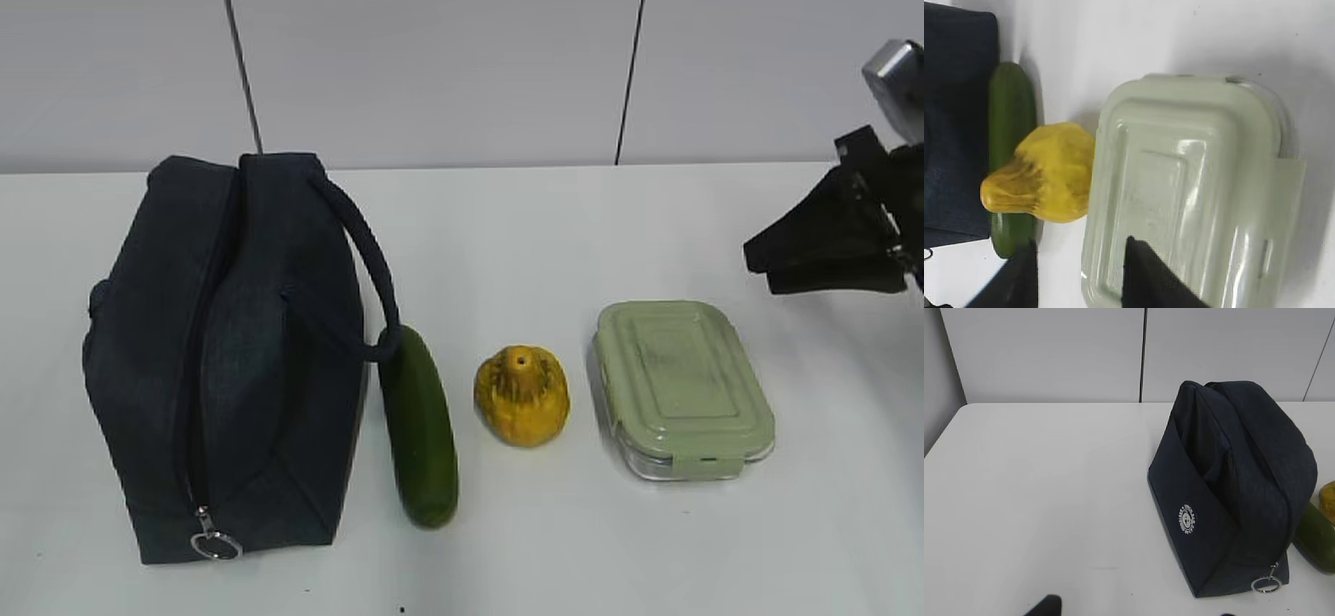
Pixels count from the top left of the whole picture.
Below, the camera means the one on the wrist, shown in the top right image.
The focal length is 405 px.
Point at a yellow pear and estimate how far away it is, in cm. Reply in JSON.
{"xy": [1042, 174], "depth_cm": 27.0}
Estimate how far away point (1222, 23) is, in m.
0.234
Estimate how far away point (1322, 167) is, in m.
0.199
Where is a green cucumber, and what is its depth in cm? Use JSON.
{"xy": [1011, 108], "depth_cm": 34.4}
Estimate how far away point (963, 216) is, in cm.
40.9
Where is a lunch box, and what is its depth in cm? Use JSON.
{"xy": [1189, 191], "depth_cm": 18.5}
